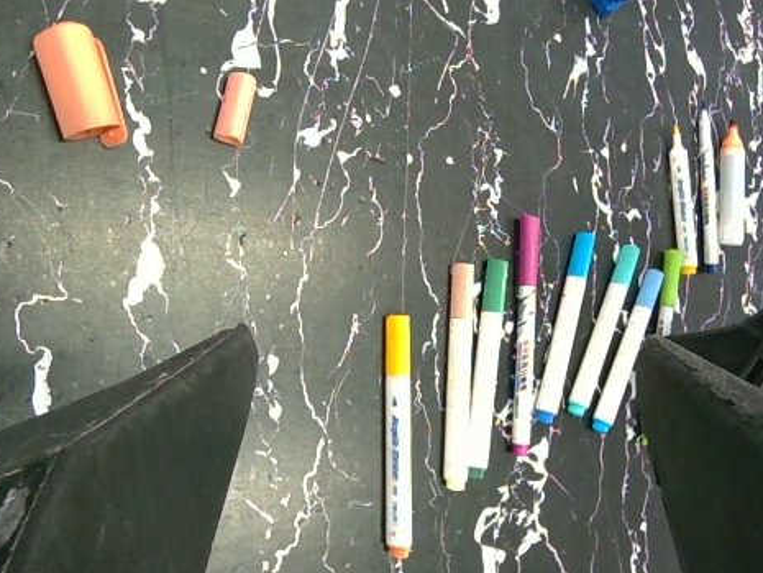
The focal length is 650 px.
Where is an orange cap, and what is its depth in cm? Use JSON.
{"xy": [240, 89], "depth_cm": 28.1}
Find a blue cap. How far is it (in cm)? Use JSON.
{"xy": [583, 248], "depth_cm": 41.1}
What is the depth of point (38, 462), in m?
0.074
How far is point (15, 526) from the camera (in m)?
0.068
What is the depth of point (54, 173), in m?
0.245
